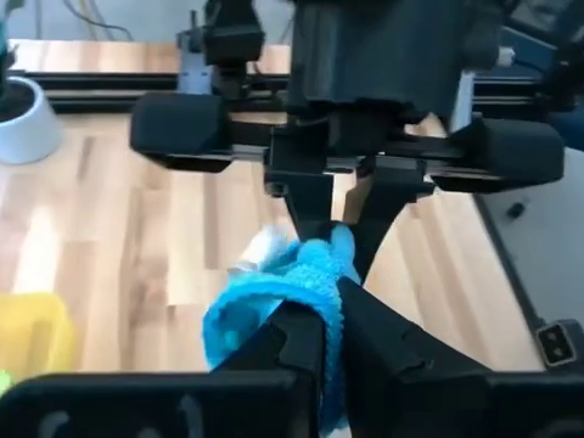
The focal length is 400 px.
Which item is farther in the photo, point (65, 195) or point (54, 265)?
point (65, 195)

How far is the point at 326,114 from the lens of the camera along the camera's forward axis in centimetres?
17.1

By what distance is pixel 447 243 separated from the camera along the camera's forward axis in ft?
1.830

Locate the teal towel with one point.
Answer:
(305, 286)

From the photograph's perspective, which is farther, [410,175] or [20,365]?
[20,365]

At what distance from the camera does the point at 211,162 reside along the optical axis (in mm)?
210

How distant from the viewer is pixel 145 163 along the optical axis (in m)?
0.576

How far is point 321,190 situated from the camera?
171 mm

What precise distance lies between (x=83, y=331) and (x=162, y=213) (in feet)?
0.573

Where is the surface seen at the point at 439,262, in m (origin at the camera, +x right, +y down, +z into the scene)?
(0.203, 0.059, 0.540)

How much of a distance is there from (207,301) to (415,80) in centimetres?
40.5

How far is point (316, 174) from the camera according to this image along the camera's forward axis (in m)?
0.169

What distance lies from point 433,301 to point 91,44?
712 millimetres

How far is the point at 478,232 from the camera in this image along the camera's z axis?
0.573m

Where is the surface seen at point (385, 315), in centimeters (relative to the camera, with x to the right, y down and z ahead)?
(1.9, 1.9, 7.8)

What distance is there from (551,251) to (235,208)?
1.544 meters

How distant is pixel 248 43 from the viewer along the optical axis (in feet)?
1.792

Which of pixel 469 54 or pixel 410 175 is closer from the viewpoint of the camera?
pixel 469 54
